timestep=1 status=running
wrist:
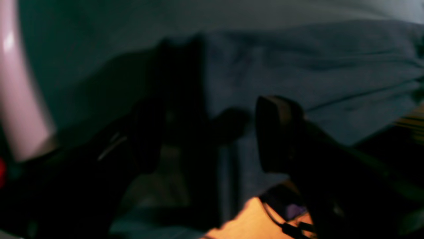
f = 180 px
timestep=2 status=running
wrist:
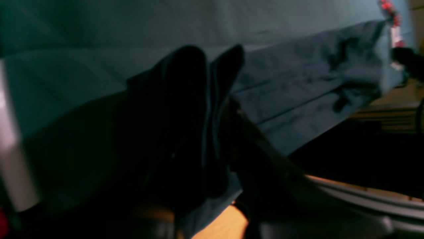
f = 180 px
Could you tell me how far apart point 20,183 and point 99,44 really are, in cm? 11.5 centimeters
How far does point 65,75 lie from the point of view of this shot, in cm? 13.5 centimeters
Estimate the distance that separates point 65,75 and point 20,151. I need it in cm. 6.1 centimeters
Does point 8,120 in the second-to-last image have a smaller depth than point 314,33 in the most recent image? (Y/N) Y
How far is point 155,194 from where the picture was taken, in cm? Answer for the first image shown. 13.1 centimeters
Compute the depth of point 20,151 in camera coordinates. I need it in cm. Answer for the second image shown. 12.2 centimeters
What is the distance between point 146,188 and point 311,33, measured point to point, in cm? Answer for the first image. 19.1 centimeters
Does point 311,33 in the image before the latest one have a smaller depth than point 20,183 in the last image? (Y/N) N
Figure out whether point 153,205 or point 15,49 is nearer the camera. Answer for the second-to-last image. point 15,49
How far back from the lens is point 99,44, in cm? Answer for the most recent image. 14.6 centimeters
